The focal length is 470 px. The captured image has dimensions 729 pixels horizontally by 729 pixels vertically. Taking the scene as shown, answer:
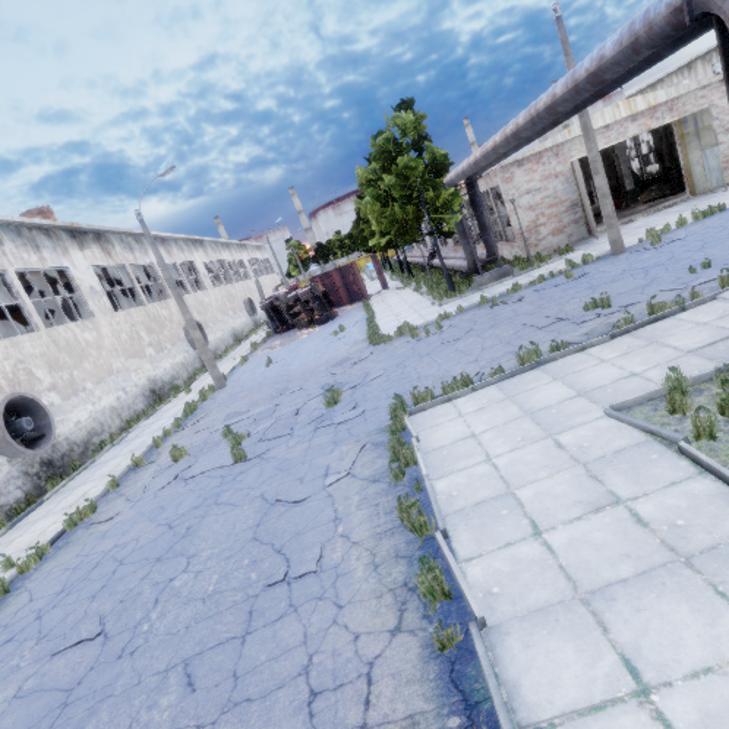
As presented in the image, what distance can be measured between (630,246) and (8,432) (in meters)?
23.5

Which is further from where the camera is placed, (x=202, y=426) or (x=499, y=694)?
(x=202, y=426)

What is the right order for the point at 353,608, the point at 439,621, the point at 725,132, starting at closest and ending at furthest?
the point at 439,621
the point at 353,608
the point at 725,132

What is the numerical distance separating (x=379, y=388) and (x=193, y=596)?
7.34 meters

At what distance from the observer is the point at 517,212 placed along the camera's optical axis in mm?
21762

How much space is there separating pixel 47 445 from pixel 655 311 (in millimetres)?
18832

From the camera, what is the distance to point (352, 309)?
3455 cm

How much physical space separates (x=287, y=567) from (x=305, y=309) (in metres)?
28.0

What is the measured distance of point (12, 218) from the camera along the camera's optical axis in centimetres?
1944

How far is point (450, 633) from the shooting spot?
14.4 feet

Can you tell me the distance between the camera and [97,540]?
413 inches

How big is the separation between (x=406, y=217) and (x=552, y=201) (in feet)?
25.4

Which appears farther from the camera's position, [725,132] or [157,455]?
[725,132]

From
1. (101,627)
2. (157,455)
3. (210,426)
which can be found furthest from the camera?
(210,426)

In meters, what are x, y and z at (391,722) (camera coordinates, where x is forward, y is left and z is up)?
(3.97, -0.23, -3.00)

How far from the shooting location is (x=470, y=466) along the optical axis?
7.32 meters

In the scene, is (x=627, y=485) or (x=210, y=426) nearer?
(x=627, y=485)

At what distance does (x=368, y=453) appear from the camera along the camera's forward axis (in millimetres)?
9299

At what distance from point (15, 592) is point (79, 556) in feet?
3.93

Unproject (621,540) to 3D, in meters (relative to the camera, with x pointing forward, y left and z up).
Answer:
(4.78, -2.66, -1.82)

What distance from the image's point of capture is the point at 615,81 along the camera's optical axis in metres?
9.07

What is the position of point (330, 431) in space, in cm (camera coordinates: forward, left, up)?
(1138, 81, -160)

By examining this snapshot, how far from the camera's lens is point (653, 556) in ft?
14.6
